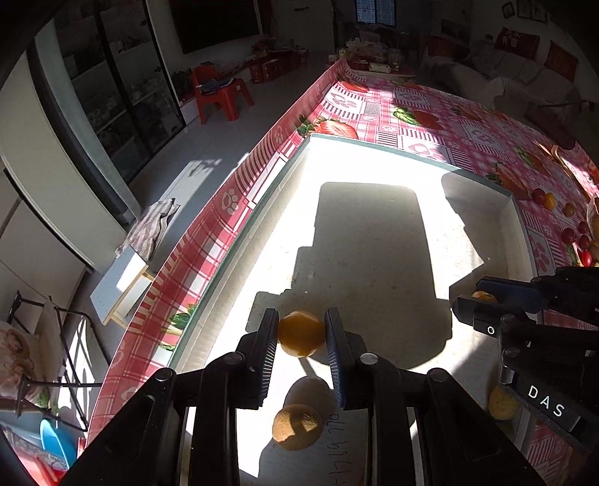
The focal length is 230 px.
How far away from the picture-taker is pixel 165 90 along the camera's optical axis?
1225 millimetres

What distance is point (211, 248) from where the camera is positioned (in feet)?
0.474

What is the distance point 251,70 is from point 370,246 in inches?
122.71

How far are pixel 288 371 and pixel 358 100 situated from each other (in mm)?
411

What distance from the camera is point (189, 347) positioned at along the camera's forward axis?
10.2cm

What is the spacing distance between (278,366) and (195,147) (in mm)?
1705

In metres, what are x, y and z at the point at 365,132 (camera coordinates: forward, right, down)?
(0.260, 0.082, -0.158)

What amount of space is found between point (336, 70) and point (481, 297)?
1.478 ft

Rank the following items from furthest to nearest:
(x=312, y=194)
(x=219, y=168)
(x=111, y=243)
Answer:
(x=219, y=168)
(x=111, y=243)
(x=312, y=194)

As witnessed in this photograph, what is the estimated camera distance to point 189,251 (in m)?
0.127

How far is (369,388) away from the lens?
0.213 feet

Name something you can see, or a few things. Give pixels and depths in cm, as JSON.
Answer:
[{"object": "brown round fruit", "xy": [297, 426], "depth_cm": 8.3}, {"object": "small orange fruit", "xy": [300, 334], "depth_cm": 10.5}, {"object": "white tray", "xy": [374, 157], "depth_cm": 18.2}]

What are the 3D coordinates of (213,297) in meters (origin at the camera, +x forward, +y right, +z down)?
(0.116, -0.048, 0.022)

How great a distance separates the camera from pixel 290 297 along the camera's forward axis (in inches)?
5.55

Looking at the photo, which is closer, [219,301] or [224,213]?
[219,301]

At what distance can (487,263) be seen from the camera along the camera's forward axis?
0.142 metres

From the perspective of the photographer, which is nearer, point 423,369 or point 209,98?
point 423,369

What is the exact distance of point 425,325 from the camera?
4.86 inches
